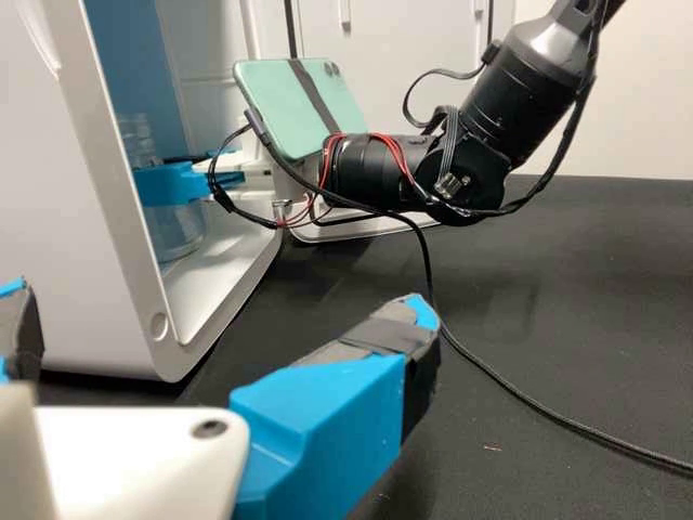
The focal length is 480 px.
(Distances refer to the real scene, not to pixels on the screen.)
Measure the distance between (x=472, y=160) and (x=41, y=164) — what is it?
25.8 centimetres

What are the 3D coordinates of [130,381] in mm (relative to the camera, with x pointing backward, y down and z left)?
(-360, 88, 157)

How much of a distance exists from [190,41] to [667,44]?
0.536 m

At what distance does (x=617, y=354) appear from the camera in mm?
343

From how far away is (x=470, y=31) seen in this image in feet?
1.639

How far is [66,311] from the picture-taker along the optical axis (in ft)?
1.004

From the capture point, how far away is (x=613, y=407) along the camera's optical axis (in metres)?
0.301

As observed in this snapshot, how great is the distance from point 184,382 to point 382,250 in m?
0.251

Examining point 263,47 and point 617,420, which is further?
point 263,47

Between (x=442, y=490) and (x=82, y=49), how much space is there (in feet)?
0.955

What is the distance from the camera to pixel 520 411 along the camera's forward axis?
0.999 feet

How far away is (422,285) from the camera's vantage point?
45.0cm

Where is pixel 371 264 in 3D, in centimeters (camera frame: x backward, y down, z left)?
(-49.6, 0.3, -2.9)

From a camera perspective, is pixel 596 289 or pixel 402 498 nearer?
pixel 402 498

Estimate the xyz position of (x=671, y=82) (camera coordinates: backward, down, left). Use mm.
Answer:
(-588, -214, -392)

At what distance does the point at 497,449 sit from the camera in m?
0.280

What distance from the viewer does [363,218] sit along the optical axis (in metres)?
0.547

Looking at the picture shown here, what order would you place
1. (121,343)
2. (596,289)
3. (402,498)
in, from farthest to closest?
(596,289) → (121,343) → (402,498)

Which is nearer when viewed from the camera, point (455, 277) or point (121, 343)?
point (121, 343)

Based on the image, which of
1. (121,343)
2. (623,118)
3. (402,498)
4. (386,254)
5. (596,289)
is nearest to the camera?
(402,498)

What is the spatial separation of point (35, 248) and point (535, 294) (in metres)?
0.373

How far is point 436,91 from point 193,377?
1.227 ft

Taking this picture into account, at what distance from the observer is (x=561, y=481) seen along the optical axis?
25.8cm
